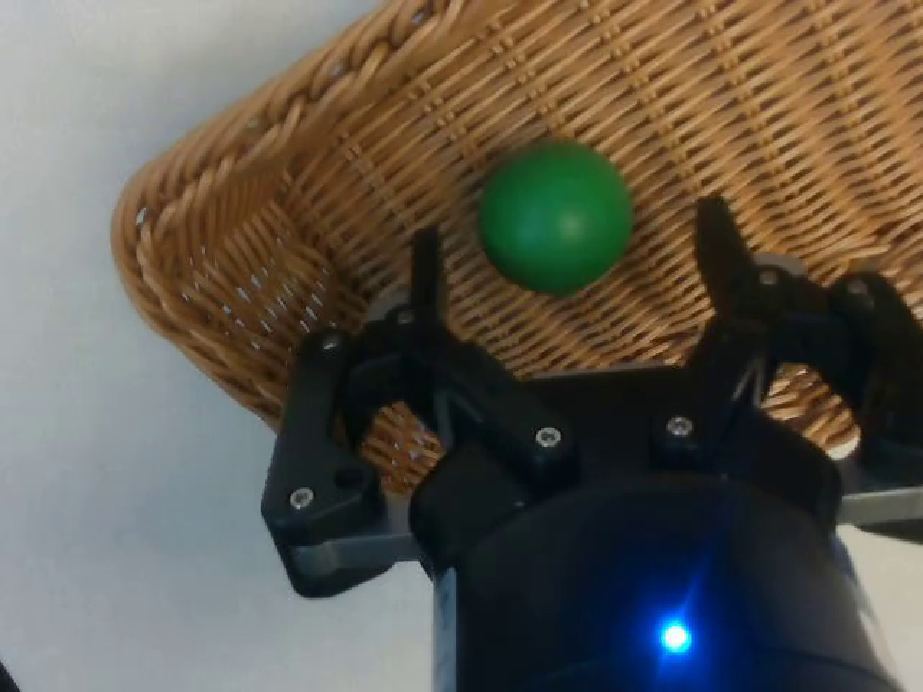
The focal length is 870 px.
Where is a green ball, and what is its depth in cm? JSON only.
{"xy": [555, 205], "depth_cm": 22.8}
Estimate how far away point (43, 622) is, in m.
0.421
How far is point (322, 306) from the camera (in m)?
0.279
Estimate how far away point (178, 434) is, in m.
0.351
